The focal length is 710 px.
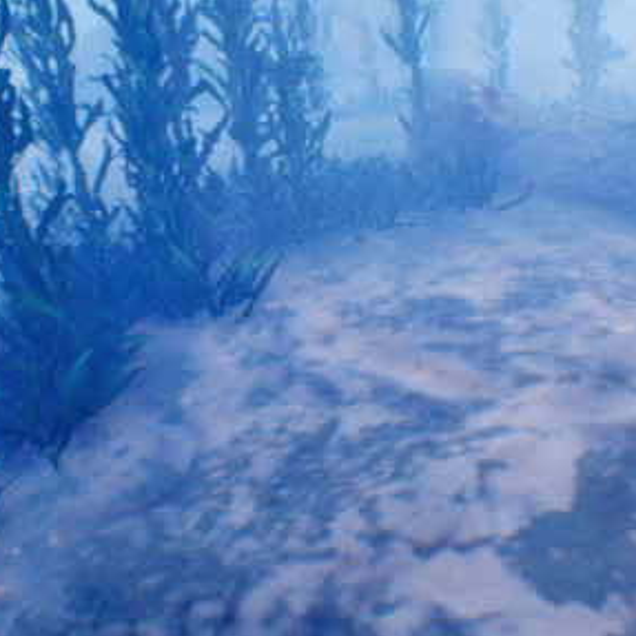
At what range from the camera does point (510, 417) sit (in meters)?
4.65

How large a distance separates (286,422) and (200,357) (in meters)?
1.87

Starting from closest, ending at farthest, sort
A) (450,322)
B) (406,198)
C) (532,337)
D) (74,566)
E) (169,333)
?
(74,566)
(532,337)
(450,322)
(169,333)
(406,198)

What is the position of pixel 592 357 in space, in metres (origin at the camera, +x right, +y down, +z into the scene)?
(1.90, 0.23, 5.15)

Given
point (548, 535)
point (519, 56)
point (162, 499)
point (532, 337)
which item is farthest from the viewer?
point (519, 56)

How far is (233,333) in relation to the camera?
26.2 feet

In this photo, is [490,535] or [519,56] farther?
[519,56]

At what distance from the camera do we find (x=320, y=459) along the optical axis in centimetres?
516

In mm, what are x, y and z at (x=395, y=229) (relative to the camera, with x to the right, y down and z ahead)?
(1159, -1403, 10686)

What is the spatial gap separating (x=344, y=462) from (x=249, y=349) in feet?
9.31

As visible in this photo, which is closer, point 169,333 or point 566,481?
point 566,481

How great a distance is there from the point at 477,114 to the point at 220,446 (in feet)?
30.8

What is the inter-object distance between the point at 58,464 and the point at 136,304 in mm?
2492

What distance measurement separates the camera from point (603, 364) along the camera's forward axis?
4982mm

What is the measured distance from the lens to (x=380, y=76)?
2868 centimetres

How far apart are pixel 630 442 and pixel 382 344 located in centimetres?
330

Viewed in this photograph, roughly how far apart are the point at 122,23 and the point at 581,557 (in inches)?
254

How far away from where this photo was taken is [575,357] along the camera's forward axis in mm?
5210

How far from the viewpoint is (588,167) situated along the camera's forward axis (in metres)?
12.0

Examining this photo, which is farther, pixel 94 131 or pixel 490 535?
pixel 94 131

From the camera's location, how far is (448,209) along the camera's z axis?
11382 mm

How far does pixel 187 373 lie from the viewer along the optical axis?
727cm

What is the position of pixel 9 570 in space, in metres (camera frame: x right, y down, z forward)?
(-2.03, 1.60, 4.93)
